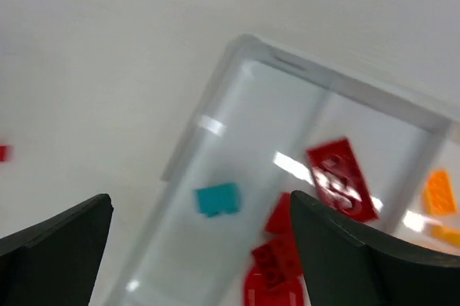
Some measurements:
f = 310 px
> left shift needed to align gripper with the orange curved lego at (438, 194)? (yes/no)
No
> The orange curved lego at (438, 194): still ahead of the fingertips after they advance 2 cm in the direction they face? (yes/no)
Yes
